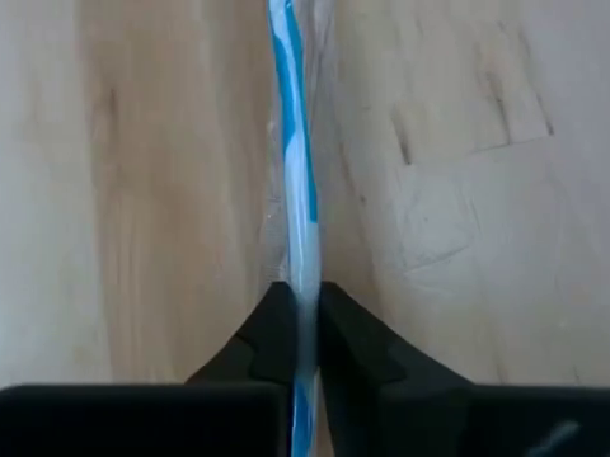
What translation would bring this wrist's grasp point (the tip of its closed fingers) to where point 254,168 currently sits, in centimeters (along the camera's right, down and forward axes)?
(-1.4, -3.5, 0.4)

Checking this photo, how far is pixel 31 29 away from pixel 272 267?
0.369 ft

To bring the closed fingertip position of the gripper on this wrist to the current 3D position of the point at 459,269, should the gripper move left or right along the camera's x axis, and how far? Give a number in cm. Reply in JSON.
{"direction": "right", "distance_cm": 3.8}

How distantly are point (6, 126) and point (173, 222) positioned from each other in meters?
0.067

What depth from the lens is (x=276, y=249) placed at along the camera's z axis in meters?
0.110

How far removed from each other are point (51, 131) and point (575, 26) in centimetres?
14.9

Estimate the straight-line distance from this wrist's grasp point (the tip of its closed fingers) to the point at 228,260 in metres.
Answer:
0.023

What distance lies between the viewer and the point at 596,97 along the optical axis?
0.353 feet

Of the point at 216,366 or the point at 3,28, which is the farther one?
the point at 3,28

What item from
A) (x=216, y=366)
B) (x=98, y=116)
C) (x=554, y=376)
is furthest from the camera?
(x=98, y=116)

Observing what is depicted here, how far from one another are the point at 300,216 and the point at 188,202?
34 mm

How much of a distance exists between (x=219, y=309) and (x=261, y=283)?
0.013 m

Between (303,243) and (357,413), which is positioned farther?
(303,243)

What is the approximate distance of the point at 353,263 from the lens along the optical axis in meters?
0.108

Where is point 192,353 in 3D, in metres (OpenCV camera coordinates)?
(-0.031, 0.034, 0.109)

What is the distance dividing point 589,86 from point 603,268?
45 mm

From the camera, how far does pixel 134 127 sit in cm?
11.9

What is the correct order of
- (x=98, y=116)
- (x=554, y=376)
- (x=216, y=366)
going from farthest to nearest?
(x=98, y=116)
(x=554, y=376)
(x=216, y=366)

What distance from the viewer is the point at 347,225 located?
0.109 metres

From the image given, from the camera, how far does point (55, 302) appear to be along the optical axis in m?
0.115

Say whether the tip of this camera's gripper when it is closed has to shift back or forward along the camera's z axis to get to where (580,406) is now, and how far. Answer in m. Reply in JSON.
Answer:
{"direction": "back", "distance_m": 0.073}

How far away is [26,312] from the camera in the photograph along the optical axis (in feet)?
0.378

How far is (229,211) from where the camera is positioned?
113 millimetres

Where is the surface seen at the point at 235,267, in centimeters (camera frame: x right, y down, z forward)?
(-1.9, 1.1, 11.1)

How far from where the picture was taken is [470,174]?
108 millimetres

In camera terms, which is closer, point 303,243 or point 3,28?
point 303,243

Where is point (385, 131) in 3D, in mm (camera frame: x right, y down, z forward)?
(21, -26, 112)
